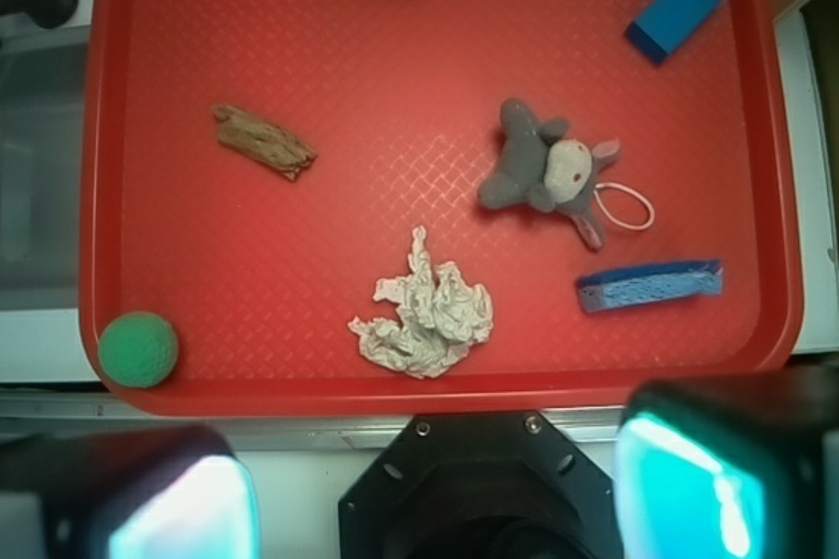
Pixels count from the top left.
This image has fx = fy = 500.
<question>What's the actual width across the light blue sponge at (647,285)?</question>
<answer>Roughly 21 mm.</answer>
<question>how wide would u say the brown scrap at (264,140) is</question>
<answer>Roughly 24 mm.</answer>
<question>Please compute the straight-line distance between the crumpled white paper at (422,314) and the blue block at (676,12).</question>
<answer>Roughly 233 mm.</answer>
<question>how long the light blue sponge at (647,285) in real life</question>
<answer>Roughly 79 mm.</answer>
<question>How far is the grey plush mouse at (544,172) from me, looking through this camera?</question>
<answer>Roughly 255 mm.</answer>
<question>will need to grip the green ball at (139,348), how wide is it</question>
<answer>Roughly 40 mm.</answer>
